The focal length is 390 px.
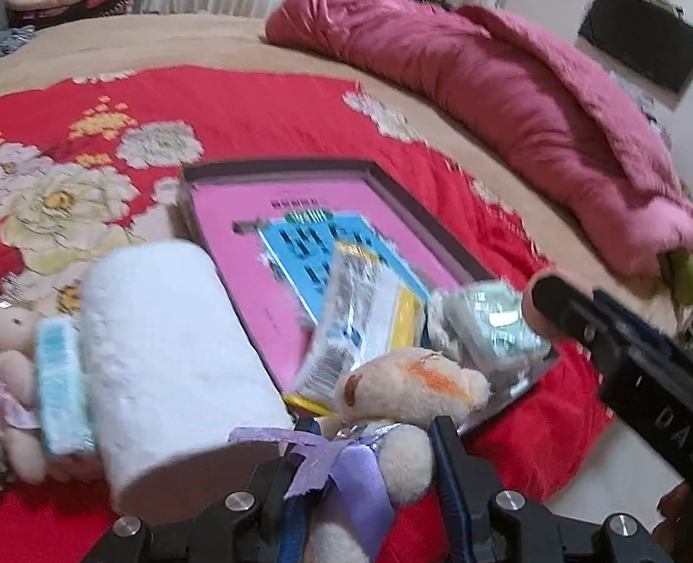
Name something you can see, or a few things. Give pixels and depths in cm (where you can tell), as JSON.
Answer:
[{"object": "light blue pack", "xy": [62, 386], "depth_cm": 13.6}, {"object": "white towel roll", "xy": [174, 355], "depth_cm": 14.4}, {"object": "small cream teddy bear", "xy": [412, 392], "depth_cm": 11.2}, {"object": "red floral blanket", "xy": [37, 154]}, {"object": "small pink bear", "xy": [12, 367]}]

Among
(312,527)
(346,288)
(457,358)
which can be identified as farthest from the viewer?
(457,358)

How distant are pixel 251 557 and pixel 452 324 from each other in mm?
244

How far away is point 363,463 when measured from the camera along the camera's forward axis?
0.285ft

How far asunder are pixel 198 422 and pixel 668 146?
2.46 meters

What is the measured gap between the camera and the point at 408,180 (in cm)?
49.3

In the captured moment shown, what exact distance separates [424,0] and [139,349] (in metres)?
3.57

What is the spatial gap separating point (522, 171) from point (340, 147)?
1.305ft

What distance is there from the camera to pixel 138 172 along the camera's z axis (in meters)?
0.36

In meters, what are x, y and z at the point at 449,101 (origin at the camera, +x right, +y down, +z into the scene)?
(0.241, -0.451, 0.850)

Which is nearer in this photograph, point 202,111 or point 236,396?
point 236,396

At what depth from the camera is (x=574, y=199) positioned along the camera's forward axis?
0.59 meters

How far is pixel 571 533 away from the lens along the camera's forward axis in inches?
2.23

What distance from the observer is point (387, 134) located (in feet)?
2.00

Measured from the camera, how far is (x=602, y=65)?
1.77 meters

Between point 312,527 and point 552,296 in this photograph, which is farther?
point 552,296

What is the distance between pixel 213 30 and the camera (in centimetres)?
102.5

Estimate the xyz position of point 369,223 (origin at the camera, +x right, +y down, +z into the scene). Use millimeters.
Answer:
(22, -59, 384)
